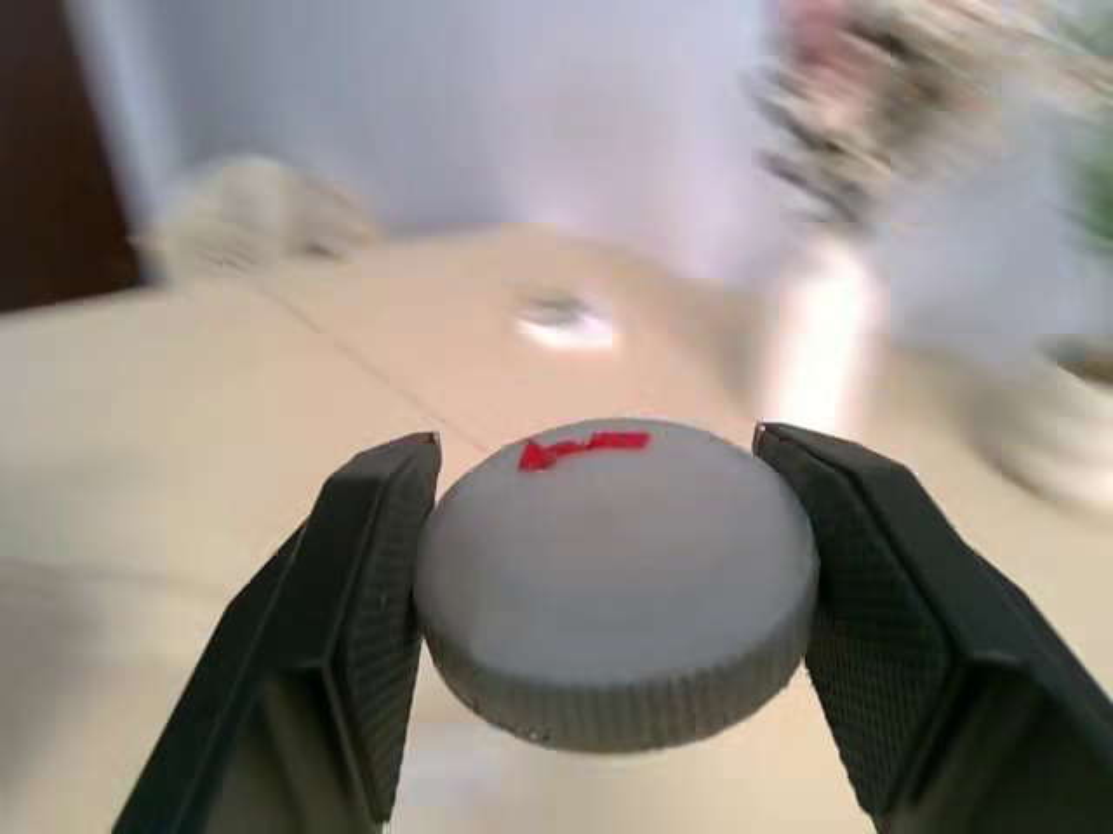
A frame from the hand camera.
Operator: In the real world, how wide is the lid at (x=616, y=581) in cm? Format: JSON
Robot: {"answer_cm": 4.5}
